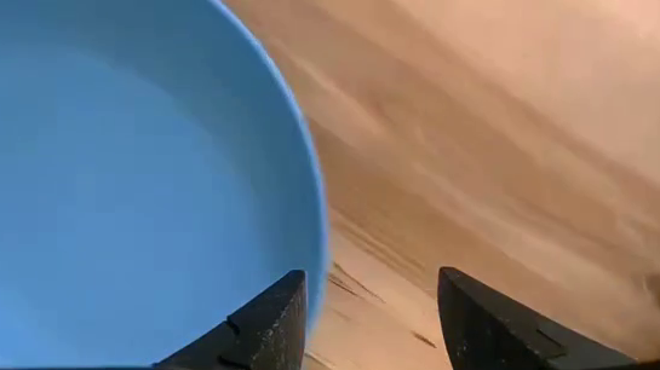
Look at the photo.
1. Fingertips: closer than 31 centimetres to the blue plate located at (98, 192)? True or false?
True.
